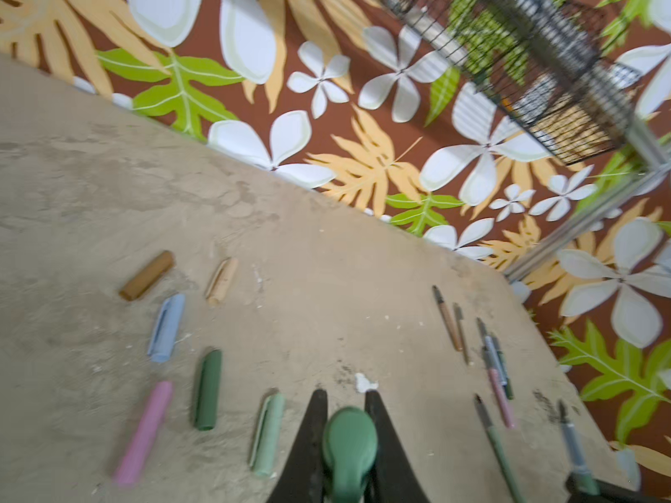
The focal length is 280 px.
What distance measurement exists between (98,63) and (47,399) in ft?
1.367

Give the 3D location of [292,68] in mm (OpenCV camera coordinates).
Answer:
(-64, -257, 424)

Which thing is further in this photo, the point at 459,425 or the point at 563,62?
the point at 563,62

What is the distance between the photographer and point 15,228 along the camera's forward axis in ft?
0.806

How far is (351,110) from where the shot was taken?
1.553 feet

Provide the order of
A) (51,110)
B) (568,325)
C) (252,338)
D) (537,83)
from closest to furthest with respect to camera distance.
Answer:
1. (252,338)
2. (51,110)
3. (537,83)
4. (568,325)

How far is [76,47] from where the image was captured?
0.385 m

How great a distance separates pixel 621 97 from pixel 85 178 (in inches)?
31.20

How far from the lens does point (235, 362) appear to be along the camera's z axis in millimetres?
267

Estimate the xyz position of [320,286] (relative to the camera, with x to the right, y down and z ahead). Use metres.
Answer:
(-0.019, 0.044, 0.383)

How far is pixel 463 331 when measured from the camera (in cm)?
49.3

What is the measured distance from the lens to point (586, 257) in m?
0.678

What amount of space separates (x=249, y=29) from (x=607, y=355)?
89.2 cm

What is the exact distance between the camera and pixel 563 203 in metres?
0.664

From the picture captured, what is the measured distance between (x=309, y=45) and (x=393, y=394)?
0.455m

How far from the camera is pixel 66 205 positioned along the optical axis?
279 mm

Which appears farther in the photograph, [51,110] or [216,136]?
[216,136]
